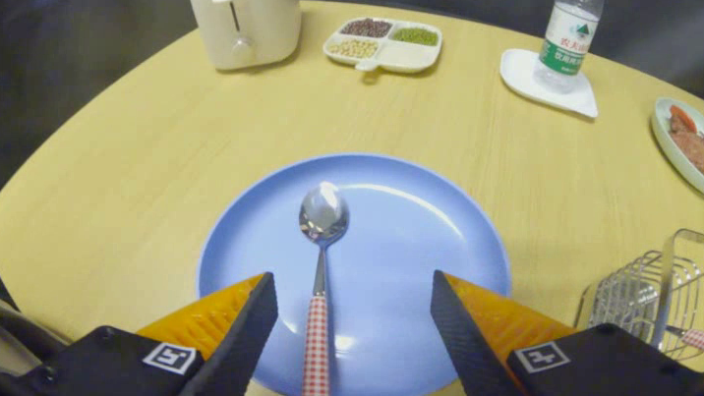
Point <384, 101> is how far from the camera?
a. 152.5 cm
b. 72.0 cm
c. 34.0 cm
c.
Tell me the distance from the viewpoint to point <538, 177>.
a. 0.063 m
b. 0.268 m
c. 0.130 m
b.
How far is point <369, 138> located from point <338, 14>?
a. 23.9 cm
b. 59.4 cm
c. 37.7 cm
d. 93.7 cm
c.
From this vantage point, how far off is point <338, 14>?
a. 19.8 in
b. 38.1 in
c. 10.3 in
a.
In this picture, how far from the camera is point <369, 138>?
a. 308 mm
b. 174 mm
a.
